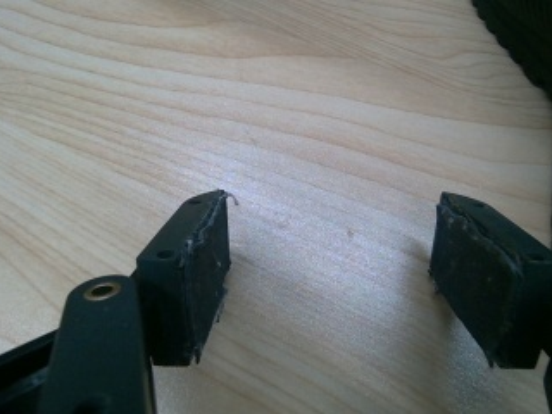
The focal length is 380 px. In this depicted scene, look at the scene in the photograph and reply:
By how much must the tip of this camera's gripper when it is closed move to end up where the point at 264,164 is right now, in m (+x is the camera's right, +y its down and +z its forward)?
(-0.020, -0.020, 0.013)

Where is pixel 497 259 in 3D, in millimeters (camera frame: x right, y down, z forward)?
(40, 10, 65)

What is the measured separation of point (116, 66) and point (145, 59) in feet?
0.038

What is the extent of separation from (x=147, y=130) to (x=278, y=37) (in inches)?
2.63

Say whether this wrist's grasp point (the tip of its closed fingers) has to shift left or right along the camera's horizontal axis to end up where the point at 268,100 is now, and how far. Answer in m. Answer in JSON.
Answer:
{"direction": "left", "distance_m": 0.019}

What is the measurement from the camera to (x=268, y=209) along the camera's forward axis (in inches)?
4.57

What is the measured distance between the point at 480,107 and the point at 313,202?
0.243ft

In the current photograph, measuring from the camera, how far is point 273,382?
0.304ft

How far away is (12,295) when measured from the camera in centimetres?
10.7

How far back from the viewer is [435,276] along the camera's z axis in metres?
0.101

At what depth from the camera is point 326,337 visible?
9.7 cm

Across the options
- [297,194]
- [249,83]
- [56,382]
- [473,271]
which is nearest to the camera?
[56,382]

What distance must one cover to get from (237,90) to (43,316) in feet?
0.311

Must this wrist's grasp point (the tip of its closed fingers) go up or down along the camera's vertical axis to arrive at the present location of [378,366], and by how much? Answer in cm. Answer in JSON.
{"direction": "down", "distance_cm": 3.4}

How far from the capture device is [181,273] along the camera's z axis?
0.066m

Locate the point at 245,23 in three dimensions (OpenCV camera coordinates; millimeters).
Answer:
(-13, -79, 161)

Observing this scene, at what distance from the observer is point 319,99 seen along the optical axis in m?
0.137

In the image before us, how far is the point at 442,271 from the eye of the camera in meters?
0.093

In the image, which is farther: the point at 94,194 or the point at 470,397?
the point at 94,194

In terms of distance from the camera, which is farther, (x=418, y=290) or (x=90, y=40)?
(x=90, y=40)

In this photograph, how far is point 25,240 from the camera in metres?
0.115

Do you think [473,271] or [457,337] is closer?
[473,271]

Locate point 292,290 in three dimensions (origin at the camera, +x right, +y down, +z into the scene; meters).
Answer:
(0.005, 0.023, 0.103)

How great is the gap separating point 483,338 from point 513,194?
64 millimetres

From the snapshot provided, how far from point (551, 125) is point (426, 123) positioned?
0.045 metres

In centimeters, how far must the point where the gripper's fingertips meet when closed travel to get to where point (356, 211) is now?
1.0

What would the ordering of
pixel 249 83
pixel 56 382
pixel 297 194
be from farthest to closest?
pixel 249 83 > pixel 297 194 > pixel 56 382
